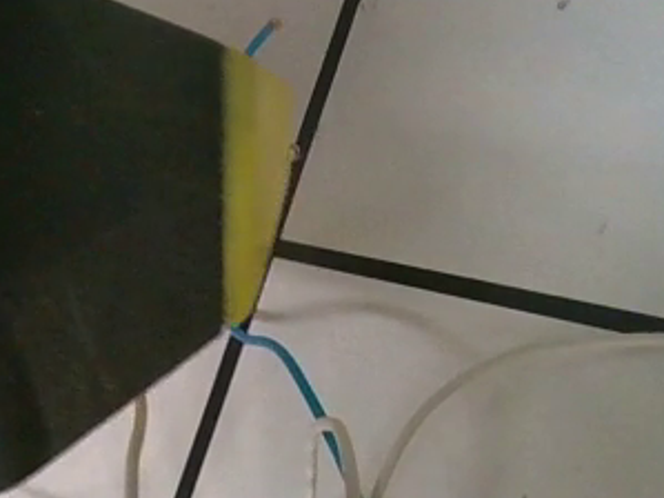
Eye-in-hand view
Q1. At what distance from the camera does the spot at [454, 439] appear?
A1. 6.1 in

Q2. Find the distance between the spot at [83, 254] and the camera.
A2. 3.6 in

Q3. How much distance separates the camera from the spot at [300, 361]?
A3. 6.8 in

Q4. Work out whether the spot at [83, 305] or the spot at [358, 270] is the more distant one.
A4. the spot at [358, 270]

Q5. distance from camera to the spot at [41, 72]?
A5. 3.2 in

Q6. the camera and the spot at [214, 483] less than 16 in apart? Reply YES or NO.
A6. YES

